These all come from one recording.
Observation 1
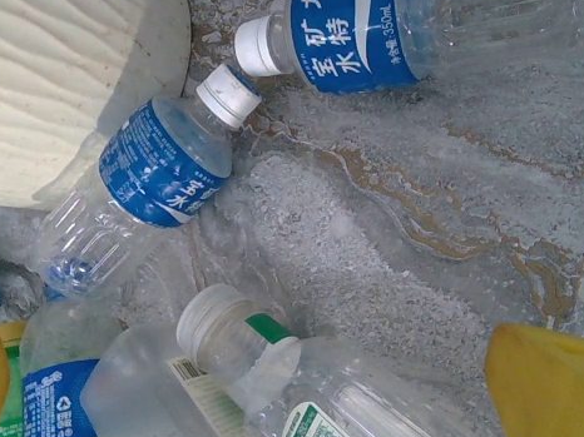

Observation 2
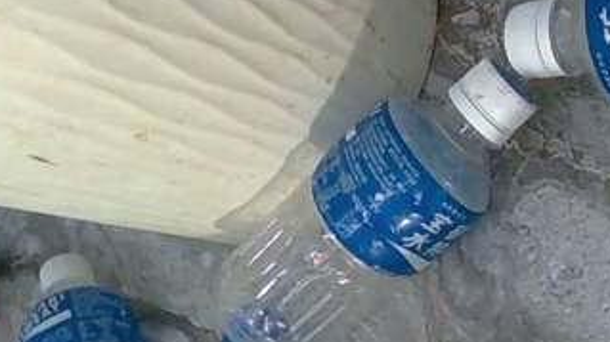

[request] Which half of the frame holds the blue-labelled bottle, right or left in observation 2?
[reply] right
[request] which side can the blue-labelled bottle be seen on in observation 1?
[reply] left
